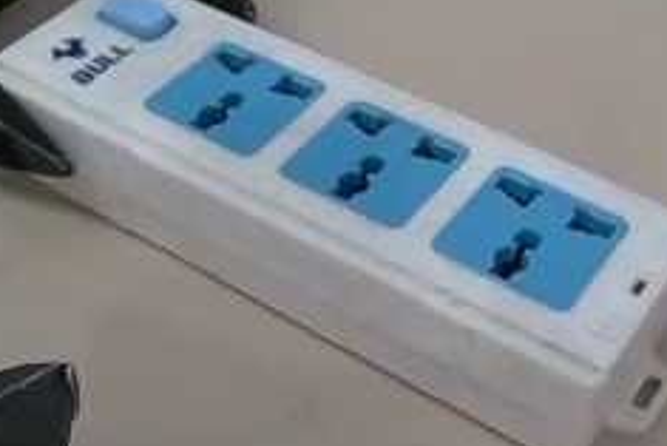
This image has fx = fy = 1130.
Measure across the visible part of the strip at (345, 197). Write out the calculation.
Physical span ≈ 6.3 cm
Edge pixels: (287, 315), (400, 88)
Span in the image = √((400 − 287)² + (315 − 88)²) = 254 px
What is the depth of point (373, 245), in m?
0.245
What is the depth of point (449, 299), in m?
0.237
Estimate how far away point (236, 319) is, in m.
0.276
